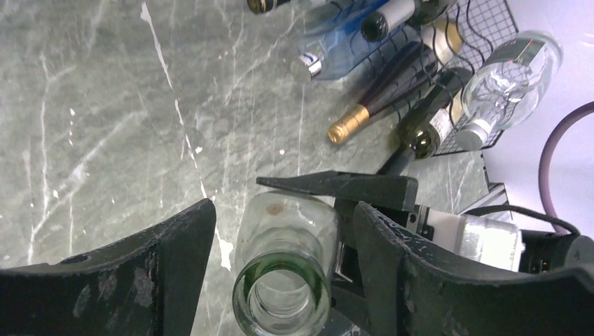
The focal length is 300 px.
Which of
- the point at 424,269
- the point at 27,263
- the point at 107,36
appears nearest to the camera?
the point at 424,269

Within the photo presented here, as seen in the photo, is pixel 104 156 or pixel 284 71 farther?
pixel 284 71

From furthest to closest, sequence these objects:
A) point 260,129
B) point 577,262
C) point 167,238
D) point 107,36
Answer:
point 260,129
point 107,36
point 577,262
point 167,238

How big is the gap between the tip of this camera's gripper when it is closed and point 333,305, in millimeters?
107

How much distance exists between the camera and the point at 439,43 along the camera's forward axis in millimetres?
481

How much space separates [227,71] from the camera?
1.262 ft

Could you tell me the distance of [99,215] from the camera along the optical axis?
0.307m

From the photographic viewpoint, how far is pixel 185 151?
13.94 inches

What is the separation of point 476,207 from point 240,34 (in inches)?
22.95

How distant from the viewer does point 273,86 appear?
1.368 feet

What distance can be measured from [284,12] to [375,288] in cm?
42.4

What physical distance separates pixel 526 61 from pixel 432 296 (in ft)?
1.585

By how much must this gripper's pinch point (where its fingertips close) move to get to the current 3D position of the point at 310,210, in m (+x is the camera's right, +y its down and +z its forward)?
(0.016, 0.010, 0.053)

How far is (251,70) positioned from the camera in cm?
40.1

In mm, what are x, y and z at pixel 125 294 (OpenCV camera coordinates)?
(-41, 29, 71)

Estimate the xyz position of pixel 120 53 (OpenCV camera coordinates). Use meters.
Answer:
(-0.191, -0.127, 0.325)

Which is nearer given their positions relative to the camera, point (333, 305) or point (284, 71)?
point (333, 305)

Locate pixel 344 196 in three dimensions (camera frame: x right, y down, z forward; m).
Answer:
(0.035, 0.019, 0.216)

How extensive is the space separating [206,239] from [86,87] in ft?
0.893

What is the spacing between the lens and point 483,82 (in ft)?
1.313

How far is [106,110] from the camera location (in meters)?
0.315

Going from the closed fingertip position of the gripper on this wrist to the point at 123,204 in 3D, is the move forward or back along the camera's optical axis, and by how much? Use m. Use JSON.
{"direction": "forward", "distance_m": 0.170}

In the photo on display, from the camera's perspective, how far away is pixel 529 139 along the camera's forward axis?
25.04 inches

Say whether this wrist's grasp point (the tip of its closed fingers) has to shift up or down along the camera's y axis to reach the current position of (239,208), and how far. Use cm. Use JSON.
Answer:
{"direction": "down", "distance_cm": 3.2}

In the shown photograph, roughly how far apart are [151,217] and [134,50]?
0.611ft

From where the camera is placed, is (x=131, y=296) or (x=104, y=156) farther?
(x=104, y=156)

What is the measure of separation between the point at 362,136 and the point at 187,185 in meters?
0.284
